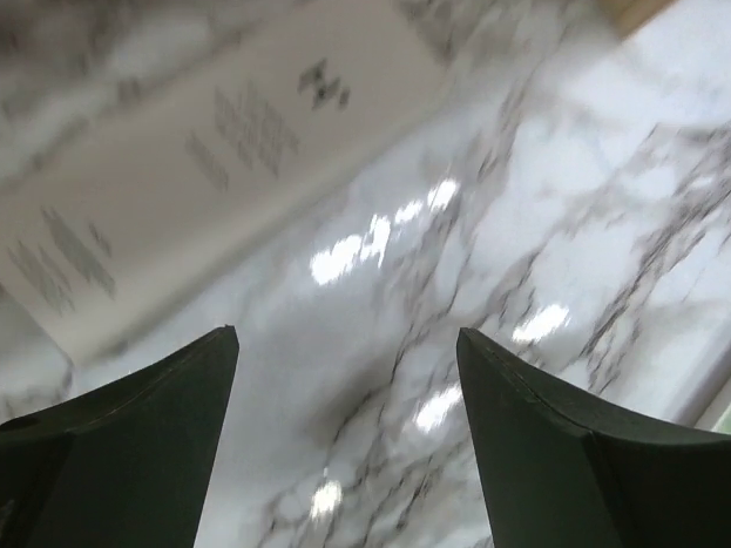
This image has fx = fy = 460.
> what is distance of point (491, 500) to the camera
[1] 20.4 centimeters
[2] 63.5 centimeters
[3] 36.0 centimeters
[4] 11.5 centimeters
[4]
> what is distance of point (699, 55) to the camera
[1] 5.9 centimeters
[2] 48.9 centimeters
[3] 24.2 centimeters
[4] 12.0 centimeters
[3]
> what is distance of point (688, 86) to the camera
[1] 12.4 centimeters
[2] 6.4 centimeters
[3] 23.9 centimeters
[3]
> what is distance of point (128, 61) to the camera
[1] 18.4 centimeters
[2] 36.9 centimeters
[1]
> what is distance of point (201, 461) to the camera
[1] 11.9 centimeters
[2] 23.5 centimeters
[1]
> what is distance of point (621, 215) to the camera
[1] 31.8 centimeters
[2] 22.4 centimeters
[2]
> What depth would a depth sensor at the camera report for point (93, 157)?
[1] 14.7 centimeters
[2] 9.0 centimeters
[1]
> Compute the norm of the vector from point (688, 86) to point (93, 157).
[1] 27.9 centimeters
[2] 60.4 centimeters
[3] 12.9 centimeters
[1]
